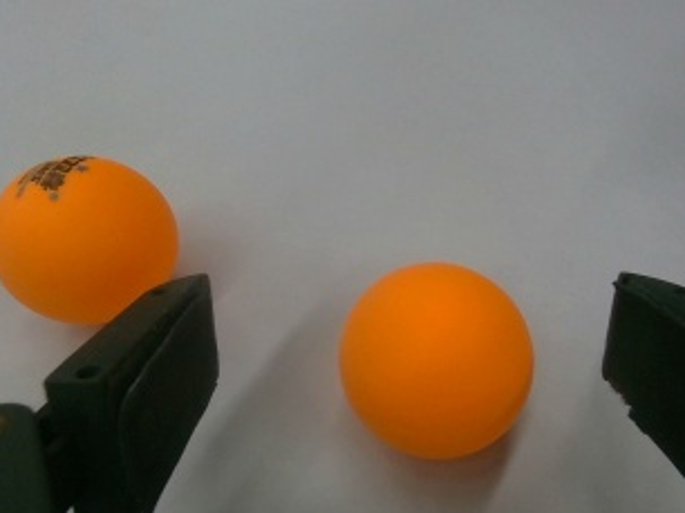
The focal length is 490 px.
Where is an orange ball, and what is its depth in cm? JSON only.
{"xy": [437, 364], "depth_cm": 8.6}
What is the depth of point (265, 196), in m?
0.16
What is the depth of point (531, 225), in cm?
15.6
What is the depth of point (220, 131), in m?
0.18
